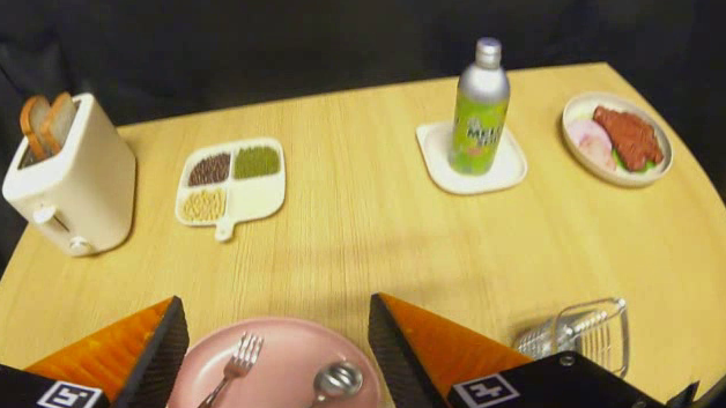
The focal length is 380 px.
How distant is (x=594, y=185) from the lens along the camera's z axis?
456 mm

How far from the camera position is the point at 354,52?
62.3 centimetres

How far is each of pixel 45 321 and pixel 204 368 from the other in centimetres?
26.1

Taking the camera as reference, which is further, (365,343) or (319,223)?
(319,223)

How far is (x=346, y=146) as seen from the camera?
553mm

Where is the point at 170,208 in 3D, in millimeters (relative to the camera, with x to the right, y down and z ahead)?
(-273, 14, 495)

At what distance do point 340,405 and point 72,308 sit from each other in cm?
36.7

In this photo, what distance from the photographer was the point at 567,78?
2.007 ft

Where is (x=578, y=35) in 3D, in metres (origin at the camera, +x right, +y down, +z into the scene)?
(0.449, -0.340, 0.586)

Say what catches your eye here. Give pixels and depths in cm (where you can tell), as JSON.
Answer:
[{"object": "wire cutlery holder", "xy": [584, 335]}, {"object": "bottle", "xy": [481, 108], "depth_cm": 39.7}, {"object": "wooden table", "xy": [382, 227], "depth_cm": 45.6}, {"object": "toaster", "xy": [72, 177], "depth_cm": 32.4}, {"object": "fork", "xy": [215, 395], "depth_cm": 31.2}]

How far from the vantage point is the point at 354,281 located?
1.355 feet

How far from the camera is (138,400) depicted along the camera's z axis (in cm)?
7.6

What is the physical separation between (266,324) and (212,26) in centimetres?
56.2

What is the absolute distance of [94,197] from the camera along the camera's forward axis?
0.371 m

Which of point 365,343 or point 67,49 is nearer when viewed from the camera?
point 365,343

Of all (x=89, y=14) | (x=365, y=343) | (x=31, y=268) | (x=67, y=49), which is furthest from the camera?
(x=67, y=49)

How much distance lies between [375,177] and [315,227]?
113 mm

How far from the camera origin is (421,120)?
57.7cm
